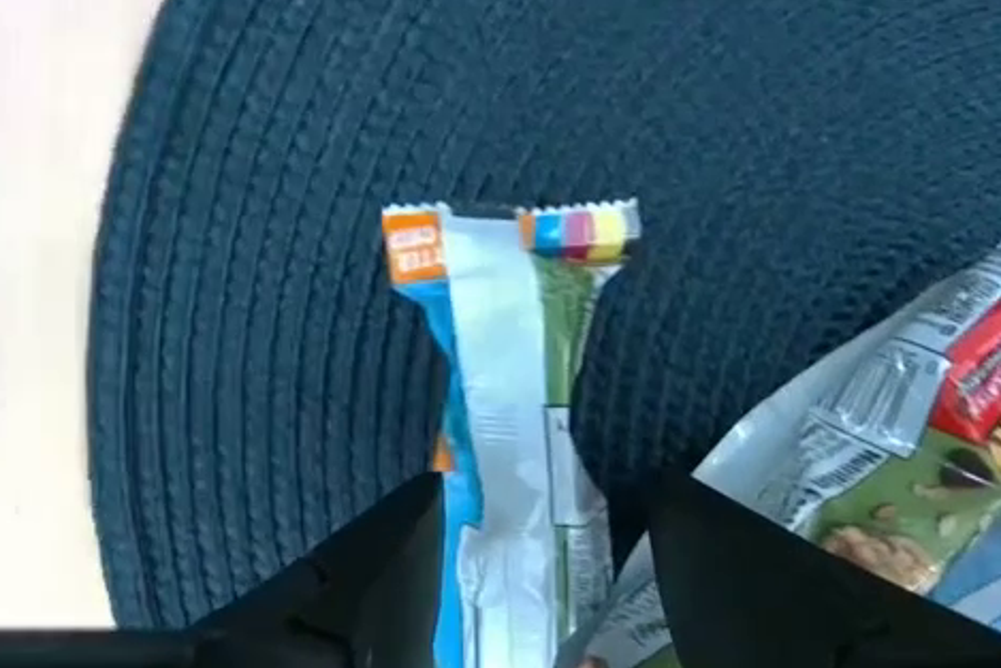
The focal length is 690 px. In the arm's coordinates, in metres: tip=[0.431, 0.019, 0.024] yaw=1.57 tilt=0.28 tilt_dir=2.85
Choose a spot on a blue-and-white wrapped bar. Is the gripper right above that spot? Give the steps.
Blue-and-white wrapped bar: pixel (504, 444)
Where the gripper would land: (552, 503)
Error right in the image ≈ -0.007 m
Error up in the image ≈ 0.009 m
Image right, in the arm's axes = (cos(yaw), sin(yaw)) = (cos(1.57), sin(1.57)) = (0.001, 1.000)
Image up, in the arm's axes = (-sin(yaw), cos(yaw)) = (-1.000, 0.001)
Move = error right × image right + error up × image up = -0.007 × (0.001, 1.000) + 0.009 × (-1.000, 0.001) = (-0.009, -0.007) m
Target = tip + move = (0.431, 0.019) + (-0.009, -0.007) = (0.422, 0.012) m
Length of the move = √((-0.009)² + (-0.007)²) = 0.011 m
Lined up (within 0.02 m)? 0.011 < 0.02, so yes
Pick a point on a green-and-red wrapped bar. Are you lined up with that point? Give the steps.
Green-and-red wrapped bar: pixel (955, 423)
Where the gripper would land: (552, 503)
Error right in the image ≈ 0.068 m
Error up in the image ≈ 0.012 m
Image right, in the arm's axes = (cos(yaw), sin(yaw)) = (cos(1.57), sin(1.57)) = (0.001, 1.000)
Image up, in the arm's axes = (-sin(yaw), cos(yaw)) = (-1.000, 0.001)
Move = error right × image right + error up × image up = 0.068 × (0.001, 1.000) + 0.012 × (-1.000, 0.001) = (-0.012, 0.068) m
Target = tip + move = (0.431, 0.019) + (-0.012, 0.068) = (0.419, 0.087) m
Length of the move = √((-0.012)² + 0.068²) = 0.069 m
Lined up (within 0.02 m)? 0.069 ≥ 0.02, so no
